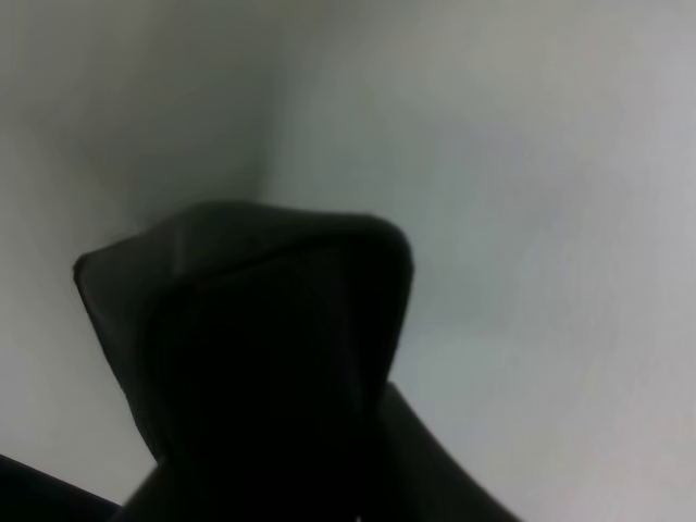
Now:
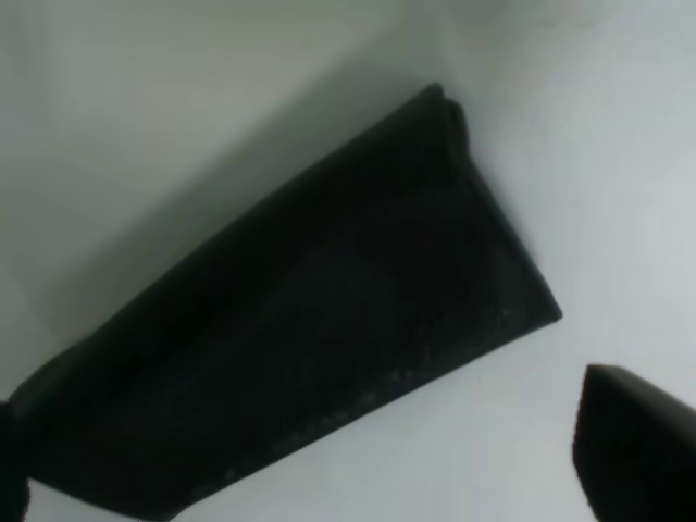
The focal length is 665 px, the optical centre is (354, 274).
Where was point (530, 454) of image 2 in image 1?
[676, 380]
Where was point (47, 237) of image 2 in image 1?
[166, 91]
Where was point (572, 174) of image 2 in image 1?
out of view
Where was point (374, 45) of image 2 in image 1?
out of view
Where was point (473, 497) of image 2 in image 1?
[599, 418]
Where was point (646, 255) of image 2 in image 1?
out of view
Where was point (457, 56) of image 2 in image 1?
out of view
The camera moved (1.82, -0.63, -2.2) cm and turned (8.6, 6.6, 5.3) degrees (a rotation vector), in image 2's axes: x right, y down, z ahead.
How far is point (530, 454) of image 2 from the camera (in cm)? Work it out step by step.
Match in image 1: (676, 380)
Lens distortion: small
With the camera's turn undone = (676, 380) rotated by (-8.6, -6.6, -5.3) degrees = (607, 451)
Disparity in x = 607 - 530 = 77 px
Pixels from centre = 607 - 354 = 253 px
Depth = (focal length · move right - pixels from centre · move ahead) / disparity = (665 · 1.82 - 253 · (-2.2)) / 77 = (1210.3 - (-556.6)) / 77 = 1766.9 / 77 = 22.9 cm
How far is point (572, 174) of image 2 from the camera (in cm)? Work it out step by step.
Match in image 1: out of view, so can't triangulate
Depth by eye ≈ 18.7 cm
